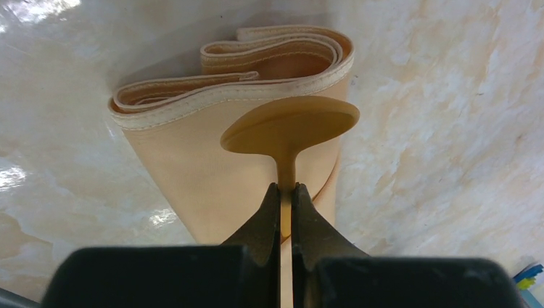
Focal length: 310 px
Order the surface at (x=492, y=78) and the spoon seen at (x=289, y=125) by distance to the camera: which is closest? The spoon seen at (x=289, y=125).
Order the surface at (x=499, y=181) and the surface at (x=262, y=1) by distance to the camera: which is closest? The surface at (x=262, y=1).
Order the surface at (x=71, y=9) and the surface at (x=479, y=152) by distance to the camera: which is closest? The surface at (x=71, y=9).
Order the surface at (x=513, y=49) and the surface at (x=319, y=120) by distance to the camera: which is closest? The surface at (x=319, y=120).
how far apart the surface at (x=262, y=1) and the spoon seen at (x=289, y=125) 5.4 cm.
